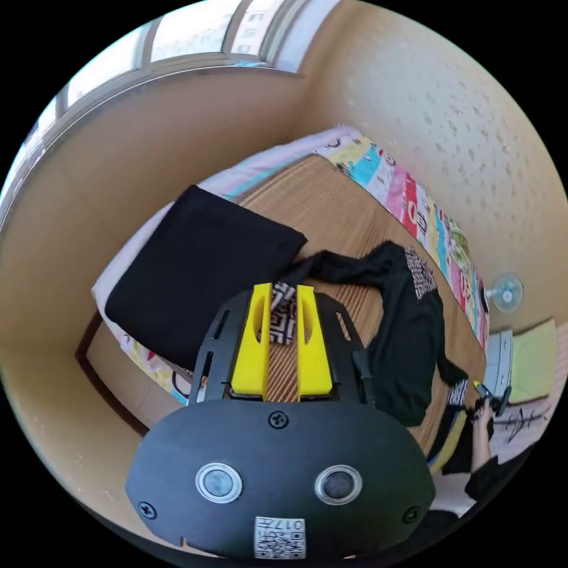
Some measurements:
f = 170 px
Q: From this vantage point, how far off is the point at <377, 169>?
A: 76.6 cm
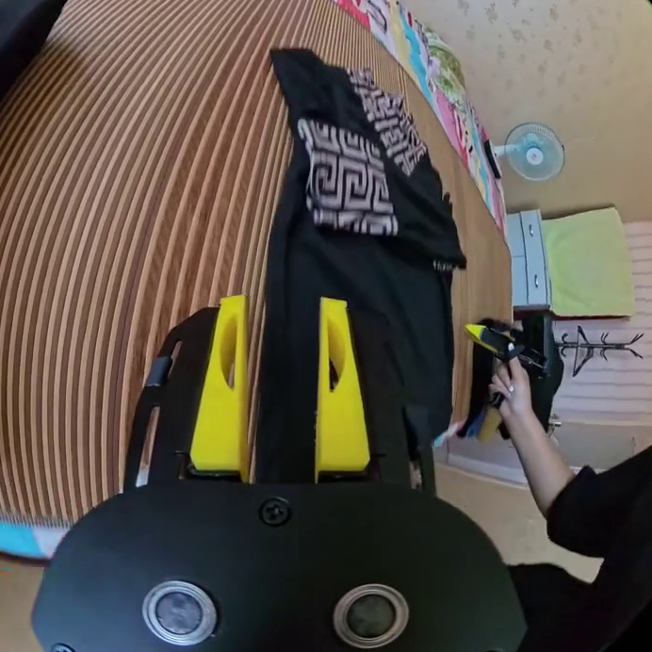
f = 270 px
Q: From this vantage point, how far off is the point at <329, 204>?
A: 24.0 cm
